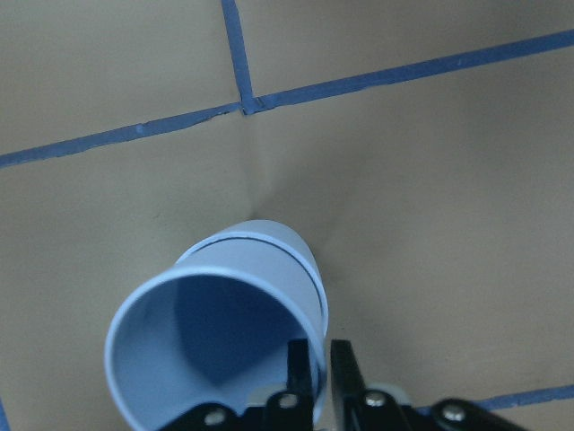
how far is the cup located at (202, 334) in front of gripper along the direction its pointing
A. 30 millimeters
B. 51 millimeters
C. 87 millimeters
B
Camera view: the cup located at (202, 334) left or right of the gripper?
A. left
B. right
A
